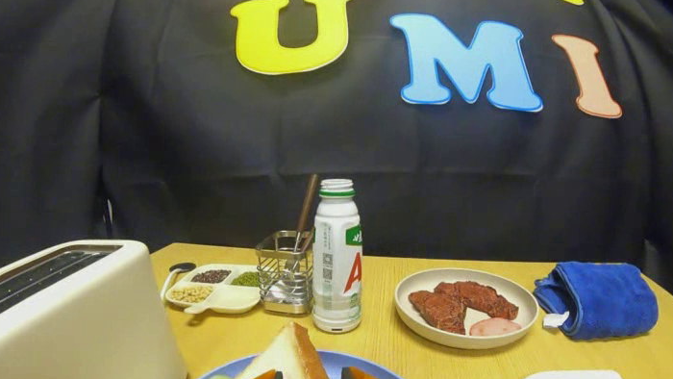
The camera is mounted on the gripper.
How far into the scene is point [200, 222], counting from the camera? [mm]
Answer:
752 mm
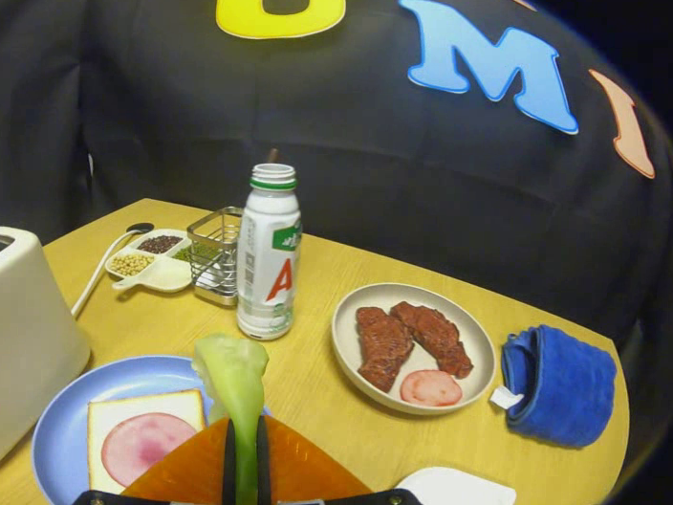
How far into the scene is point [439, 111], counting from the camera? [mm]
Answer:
510 mm
